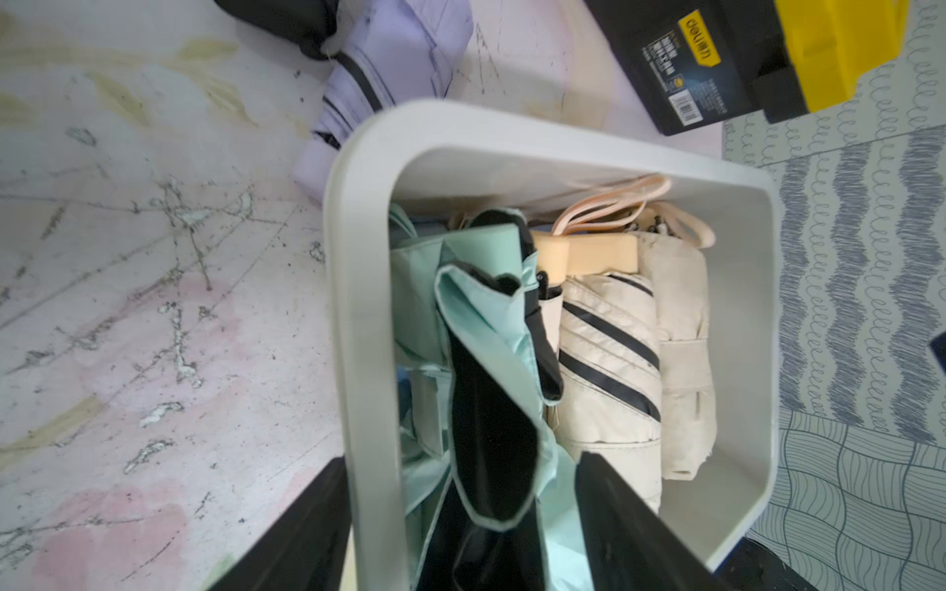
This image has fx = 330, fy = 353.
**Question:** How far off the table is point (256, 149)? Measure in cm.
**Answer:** 0.0 cm

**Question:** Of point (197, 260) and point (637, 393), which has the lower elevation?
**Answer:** Point (197, 260)

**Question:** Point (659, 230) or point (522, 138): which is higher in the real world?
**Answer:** Point (522, 138)

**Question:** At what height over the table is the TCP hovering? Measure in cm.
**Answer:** 14.8 cm

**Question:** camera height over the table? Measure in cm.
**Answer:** 22.7 cm

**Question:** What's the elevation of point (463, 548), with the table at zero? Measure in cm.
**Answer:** 13.1 cm

